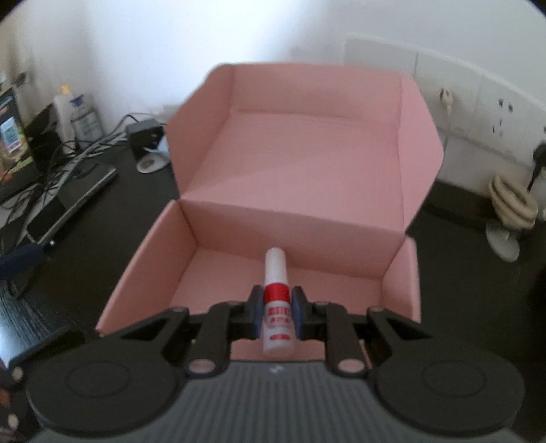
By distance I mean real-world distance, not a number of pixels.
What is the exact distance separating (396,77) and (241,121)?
0.493 feet

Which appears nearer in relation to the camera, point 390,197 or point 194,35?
point 390,197

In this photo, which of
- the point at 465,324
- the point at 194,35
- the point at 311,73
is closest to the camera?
the point at 465,324

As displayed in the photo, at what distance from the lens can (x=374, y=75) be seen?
18.4cm

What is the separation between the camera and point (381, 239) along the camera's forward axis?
0.16 m

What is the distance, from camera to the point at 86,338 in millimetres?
156

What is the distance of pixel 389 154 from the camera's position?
0.18 meters

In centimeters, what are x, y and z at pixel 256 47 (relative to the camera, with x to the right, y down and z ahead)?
(-2.6, -23.8, 26.6)

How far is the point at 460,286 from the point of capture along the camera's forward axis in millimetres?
179

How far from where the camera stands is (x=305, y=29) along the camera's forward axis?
230 mm

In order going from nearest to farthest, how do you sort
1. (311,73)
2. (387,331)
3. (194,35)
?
1. (387,331)
2. (311,73)
3. (194,35)

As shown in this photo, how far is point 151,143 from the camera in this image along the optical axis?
1.127 ft

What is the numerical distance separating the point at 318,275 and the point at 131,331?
151 mm

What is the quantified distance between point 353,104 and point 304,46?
0.12m

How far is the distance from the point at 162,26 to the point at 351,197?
38.4 cm

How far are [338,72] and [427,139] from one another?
0.11 m

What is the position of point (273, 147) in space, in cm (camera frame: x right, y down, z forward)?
(-0.2, -6.6, 19.5)

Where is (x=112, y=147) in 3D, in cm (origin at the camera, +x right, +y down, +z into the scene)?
(-30.5, -15.5, 38.1)

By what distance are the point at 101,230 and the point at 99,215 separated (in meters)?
0.03

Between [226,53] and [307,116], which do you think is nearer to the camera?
[307,116]

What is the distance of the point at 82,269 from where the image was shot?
204 mm

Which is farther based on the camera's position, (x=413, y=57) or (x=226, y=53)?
(x=226, y=53)

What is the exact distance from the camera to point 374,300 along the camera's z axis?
0.578 ft
